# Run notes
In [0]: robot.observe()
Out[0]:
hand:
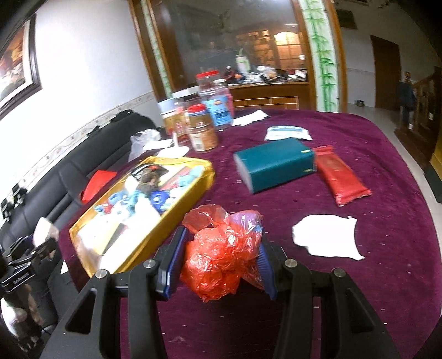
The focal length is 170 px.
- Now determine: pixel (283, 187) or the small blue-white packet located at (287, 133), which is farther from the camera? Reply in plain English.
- The small blue-white packet located at (287, 133) is further away.
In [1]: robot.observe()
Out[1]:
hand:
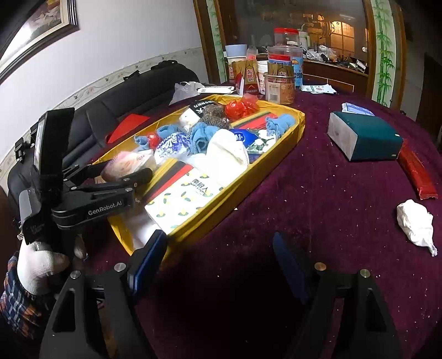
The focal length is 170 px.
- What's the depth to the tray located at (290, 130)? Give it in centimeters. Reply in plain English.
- Roughly 20.7 cm.
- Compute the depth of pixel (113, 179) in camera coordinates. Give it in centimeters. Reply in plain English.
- 19.1 cm, roughly.
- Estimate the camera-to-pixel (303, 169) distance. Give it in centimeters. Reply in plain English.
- Its depth is about 21.1 cm.
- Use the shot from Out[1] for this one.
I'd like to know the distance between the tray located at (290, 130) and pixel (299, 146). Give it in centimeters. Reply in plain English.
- My estimate is 5.4 cm.
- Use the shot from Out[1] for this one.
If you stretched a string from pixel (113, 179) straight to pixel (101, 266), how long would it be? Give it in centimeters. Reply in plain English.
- Just about 11.2 cm.
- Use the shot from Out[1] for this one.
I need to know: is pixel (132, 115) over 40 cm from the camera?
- Yes
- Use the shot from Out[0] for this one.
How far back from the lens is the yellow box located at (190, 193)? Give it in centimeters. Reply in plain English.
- About 30.0 cm.
